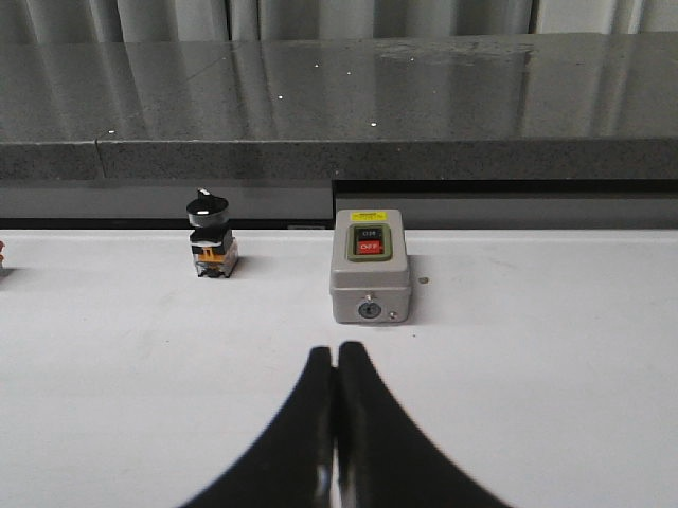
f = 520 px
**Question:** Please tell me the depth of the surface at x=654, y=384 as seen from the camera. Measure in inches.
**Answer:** 13.0

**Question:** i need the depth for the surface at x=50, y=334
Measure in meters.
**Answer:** 0.398

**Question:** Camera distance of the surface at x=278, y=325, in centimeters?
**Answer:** 39.7

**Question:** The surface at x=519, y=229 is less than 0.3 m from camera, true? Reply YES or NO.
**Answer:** NO

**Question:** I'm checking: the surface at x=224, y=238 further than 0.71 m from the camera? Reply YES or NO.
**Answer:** NO

